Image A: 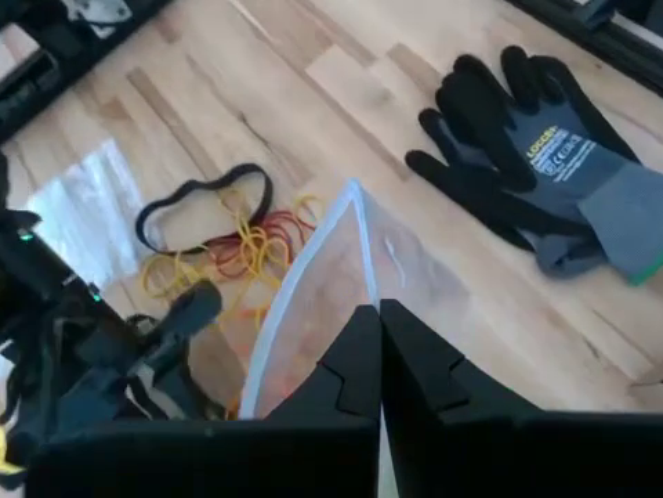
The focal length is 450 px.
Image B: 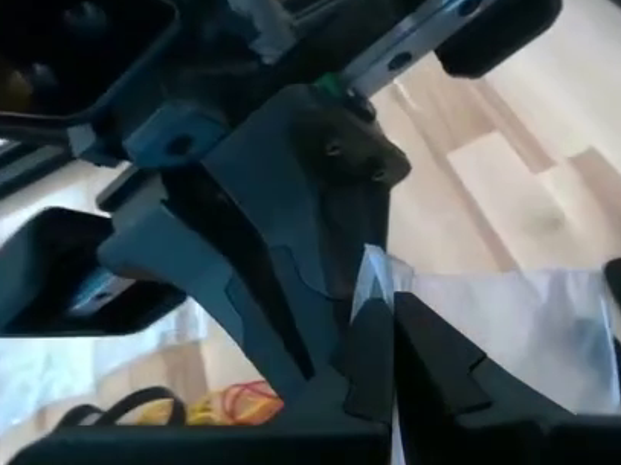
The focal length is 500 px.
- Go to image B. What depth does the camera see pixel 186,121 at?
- 12.0 centimeters.
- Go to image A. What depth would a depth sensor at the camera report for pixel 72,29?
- 52.4 centimeters.
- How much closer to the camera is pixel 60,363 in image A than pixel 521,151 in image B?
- 9.1 centimeters.
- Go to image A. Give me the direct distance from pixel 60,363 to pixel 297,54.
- 37.0 centimeters.
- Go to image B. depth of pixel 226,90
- 12.5 centimeters.
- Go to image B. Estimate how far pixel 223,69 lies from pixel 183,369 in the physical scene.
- 27.7 centimeters.
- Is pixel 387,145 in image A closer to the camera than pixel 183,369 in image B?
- No.
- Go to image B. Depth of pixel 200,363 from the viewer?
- 35.2 centimeters.
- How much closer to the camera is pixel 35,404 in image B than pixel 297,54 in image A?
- 8.8 centimeters.
